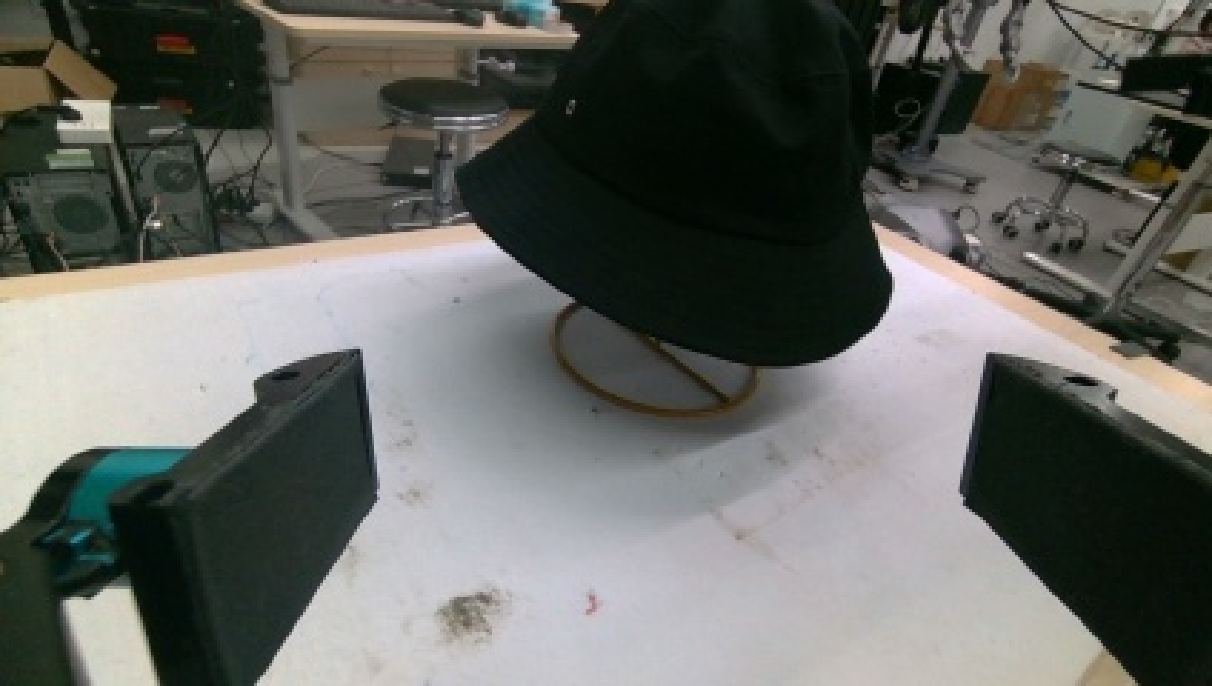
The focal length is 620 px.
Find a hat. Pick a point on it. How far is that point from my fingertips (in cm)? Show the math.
Where the fingertips would meet: pixel (659, 384), depth ≈ 11.4 cm
Hat: pixel (667, 192), depth ≈ 33.2 cm
Ahead = object depth - fingertip depth = 33.2 - 11.4 = 21.8 cm
Right of the fingertips ≈ 2.3 cm
Down from the fingertips ≈ -8.8 cm
Distance = sqrt(ahead^2 + right^2 + down^2) = sqrt(21.8^2 + 2.3^2 + (-8.8)^2) = 23.6 cm
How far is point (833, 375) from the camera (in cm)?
47.7
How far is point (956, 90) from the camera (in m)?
3.535
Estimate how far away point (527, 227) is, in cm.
32.2
